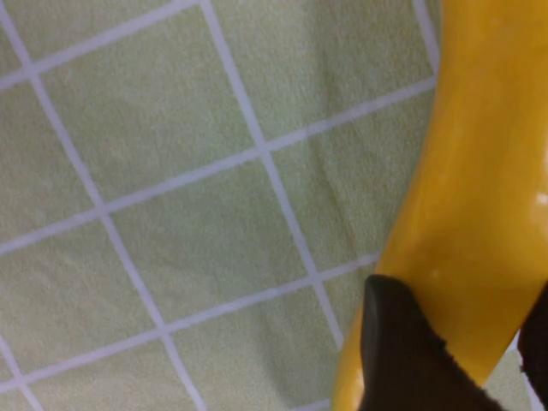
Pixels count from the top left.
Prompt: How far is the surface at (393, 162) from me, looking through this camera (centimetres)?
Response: 11.4 cm

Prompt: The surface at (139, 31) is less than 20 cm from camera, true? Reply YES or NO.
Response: YES

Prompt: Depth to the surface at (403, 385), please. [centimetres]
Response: 6.8 cm

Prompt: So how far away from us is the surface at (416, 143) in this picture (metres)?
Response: 0.113 m

